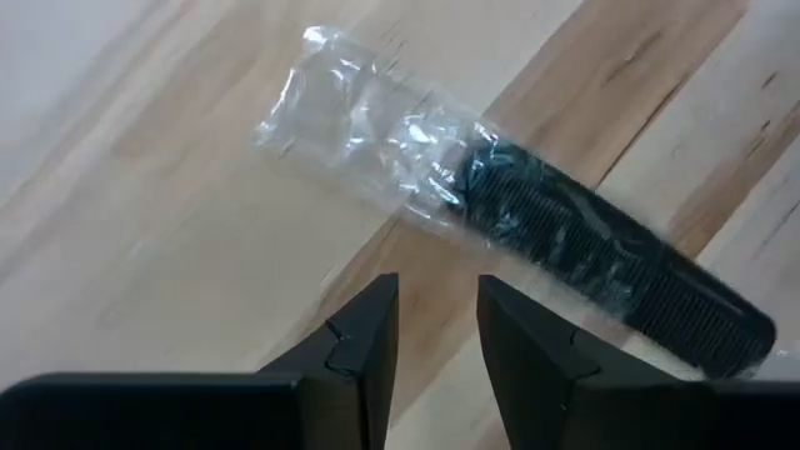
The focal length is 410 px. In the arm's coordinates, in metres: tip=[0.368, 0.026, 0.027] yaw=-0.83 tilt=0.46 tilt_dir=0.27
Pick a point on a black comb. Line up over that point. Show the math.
Black comb: at (600, 255)
Where the gripper would land: (426, 293)
Offset right in the image: about 0.057 m
Offset up in the image: about 0.012 m
Image right, in the arm's axes = (cos(yaw), sin(yaw)) = (cos(-0.83), sin(-0.83)) = (0.675, -0.738)
Image up, in the arm's axes = (-sin(yaw), cos(yaw)) = (0.738, 0.675)
Move = offset right * image right + offset up * image up = 0.057 * (0.675, -0.738) + 0.012 * (0.738, 0.675) = (0.047, -0.034) m
Goal = tip + move = (0.368, 0.026) + (0.047, -0.034) = (0.415, -0.008) m
Length of the move = sqrt(0.047^2 + (-0.034)^2) = 0.058 m
Lined up already (within 0.02 m)? 0.058 >= 0.02, so no
